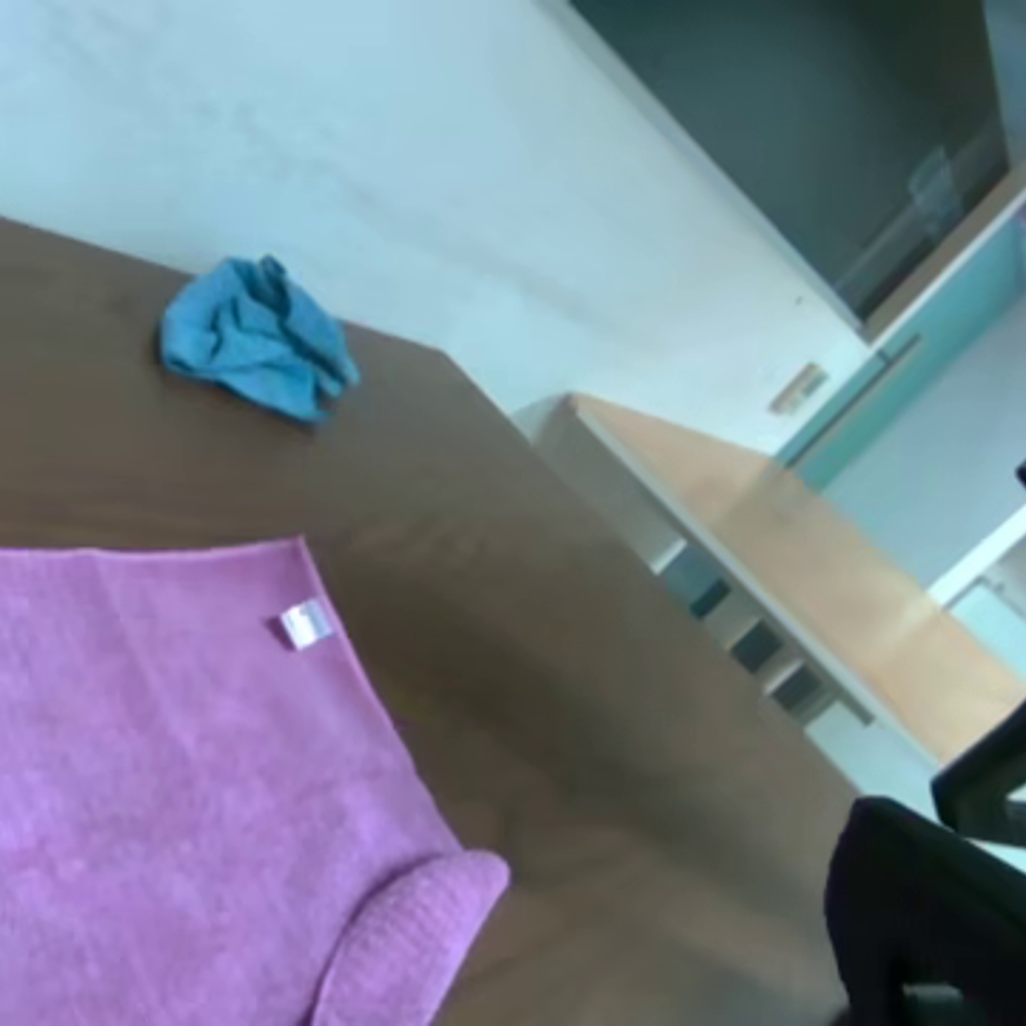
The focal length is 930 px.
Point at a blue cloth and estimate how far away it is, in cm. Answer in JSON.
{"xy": [252, 337], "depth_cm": 69.7}
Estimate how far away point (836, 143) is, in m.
1.403
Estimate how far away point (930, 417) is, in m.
2.597
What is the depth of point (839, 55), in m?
1.244
